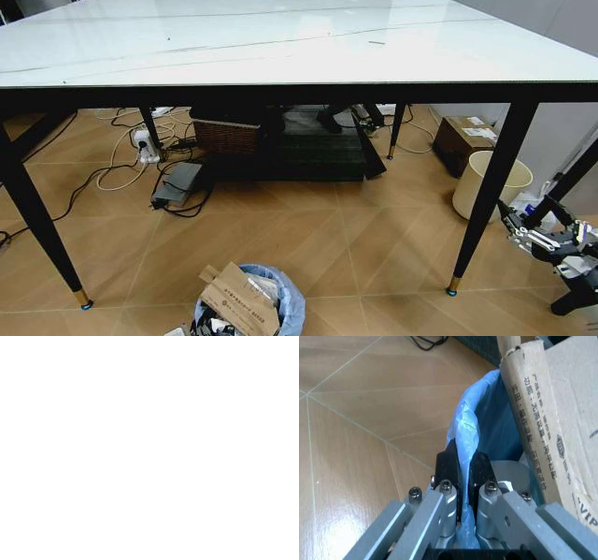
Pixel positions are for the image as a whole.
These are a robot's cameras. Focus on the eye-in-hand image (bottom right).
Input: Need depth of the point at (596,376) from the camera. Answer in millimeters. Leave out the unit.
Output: 123
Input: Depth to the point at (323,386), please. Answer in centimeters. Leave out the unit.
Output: 37.0
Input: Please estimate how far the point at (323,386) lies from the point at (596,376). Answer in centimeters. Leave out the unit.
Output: 49.7
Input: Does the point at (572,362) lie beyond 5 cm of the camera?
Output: yes
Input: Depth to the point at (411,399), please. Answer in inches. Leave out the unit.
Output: 17.8
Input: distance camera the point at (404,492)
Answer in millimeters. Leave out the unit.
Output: 321
